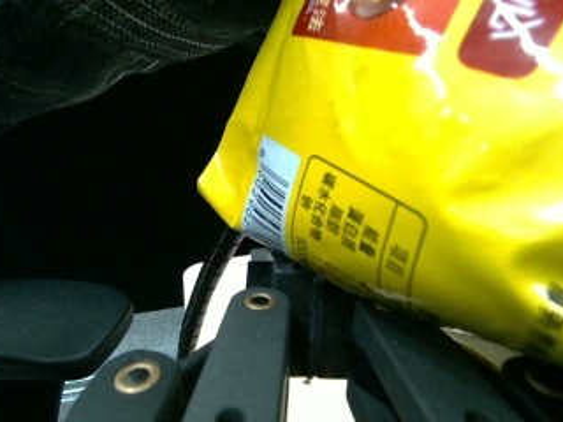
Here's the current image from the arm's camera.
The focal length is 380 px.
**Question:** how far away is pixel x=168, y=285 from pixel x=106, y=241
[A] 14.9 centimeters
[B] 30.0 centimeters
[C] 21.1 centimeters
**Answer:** [C] 21.1 centimeters

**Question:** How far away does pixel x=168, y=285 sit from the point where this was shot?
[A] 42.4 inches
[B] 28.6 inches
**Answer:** [A] 42.4 inches

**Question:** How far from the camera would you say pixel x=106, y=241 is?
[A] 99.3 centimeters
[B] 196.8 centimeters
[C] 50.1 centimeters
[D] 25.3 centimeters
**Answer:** [A] 99.3 centimeters

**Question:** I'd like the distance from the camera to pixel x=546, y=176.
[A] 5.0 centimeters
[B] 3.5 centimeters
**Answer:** [A] 5.0 centimeters

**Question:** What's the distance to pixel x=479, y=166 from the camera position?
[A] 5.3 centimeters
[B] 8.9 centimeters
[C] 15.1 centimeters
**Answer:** [A] 5.3 centimeters

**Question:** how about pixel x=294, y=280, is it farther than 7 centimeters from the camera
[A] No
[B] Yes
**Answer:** [B] Yes

